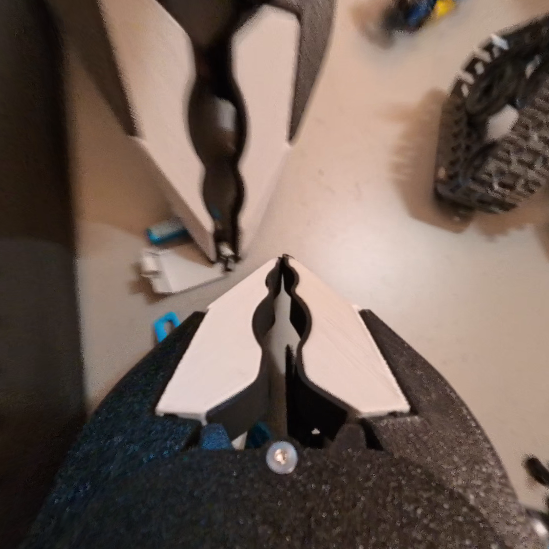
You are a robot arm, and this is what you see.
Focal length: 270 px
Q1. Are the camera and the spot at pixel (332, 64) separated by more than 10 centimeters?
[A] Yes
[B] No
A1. [A] Yes

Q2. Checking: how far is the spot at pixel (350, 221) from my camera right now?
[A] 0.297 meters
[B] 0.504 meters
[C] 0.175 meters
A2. [C] 0.175 meters

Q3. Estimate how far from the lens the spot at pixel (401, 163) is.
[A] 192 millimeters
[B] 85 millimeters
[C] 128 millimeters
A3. [A] 192 millimeters

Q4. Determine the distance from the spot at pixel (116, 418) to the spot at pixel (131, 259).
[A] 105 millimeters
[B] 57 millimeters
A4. [A] 105 millimeters

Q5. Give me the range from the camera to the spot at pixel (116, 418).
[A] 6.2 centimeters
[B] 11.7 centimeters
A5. [A] 6.2 centimeters

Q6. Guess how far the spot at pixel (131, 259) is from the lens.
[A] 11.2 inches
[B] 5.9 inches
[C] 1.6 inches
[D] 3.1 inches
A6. [B] 5.9 inches

